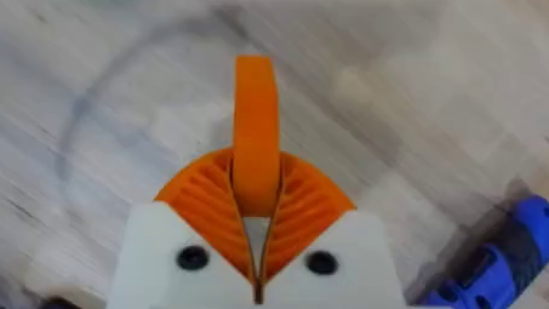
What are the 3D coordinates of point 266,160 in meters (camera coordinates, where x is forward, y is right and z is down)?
(0.181, -0.004, 0.002)

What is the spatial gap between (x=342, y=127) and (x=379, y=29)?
0.073 m

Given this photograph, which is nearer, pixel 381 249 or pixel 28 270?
pixel 381 249

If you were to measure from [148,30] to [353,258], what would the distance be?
0.214 metres

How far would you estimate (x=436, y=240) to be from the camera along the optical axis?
370 mm

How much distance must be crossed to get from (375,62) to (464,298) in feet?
0.622

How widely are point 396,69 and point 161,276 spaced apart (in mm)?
242

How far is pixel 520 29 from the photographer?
1.057 feet

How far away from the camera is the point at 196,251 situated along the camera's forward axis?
5.71 inches

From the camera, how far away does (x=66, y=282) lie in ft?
1.109

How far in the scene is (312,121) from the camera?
32.5 centimetres

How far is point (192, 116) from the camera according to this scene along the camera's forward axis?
312 millimetres

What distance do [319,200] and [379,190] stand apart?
7.41 inches

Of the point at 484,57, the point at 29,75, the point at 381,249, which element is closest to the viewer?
the point at 381,249

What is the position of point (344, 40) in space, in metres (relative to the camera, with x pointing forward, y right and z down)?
(0.309, 0.048, -0.079)

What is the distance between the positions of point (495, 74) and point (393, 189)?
0.363 feet

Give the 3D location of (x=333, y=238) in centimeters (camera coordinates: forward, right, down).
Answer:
(15.5, 2.0, 2.9)

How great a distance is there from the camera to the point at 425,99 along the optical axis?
33.1 centimetres

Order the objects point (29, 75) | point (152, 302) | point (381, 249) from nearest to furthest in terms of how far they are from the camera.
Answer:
point (152, 302) → point (381, 249) → point (29, 75)

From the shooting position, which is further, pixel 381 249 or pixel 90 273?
pixel 90 273

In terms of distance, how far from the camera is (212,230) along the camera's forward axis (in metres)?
0.162

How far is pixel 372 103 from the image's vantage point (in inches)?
12.84
